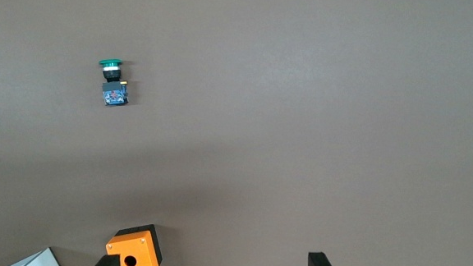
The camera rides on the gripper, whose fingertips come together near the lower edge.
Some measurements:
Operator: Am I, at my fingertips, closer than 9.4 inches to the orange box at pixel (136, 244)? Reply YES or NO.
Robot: NO
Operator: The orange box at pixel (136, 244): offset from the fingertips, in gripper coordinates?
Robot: 6.3 inches left, 6.4 inches down and 14.8 inches forward
